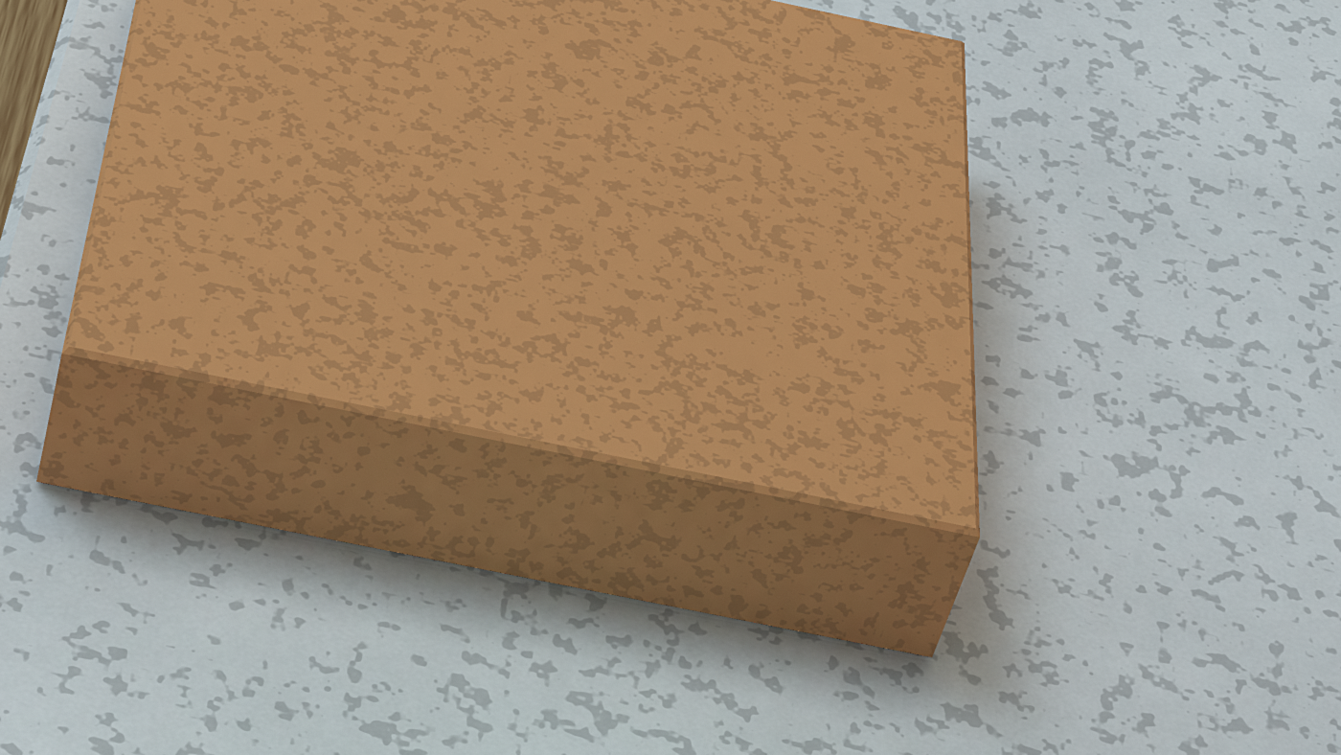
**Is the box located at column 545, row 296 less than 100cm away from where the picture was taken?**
yes

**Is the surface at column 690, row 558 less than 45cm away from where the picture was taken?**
no

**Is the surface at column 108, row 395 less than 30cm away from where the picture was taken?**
no

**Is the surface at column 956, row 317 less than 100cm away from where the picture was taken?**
yes

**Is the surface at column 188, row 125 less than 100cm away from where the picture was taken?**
yes

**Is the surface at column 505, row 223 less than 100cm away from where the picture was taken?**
yes

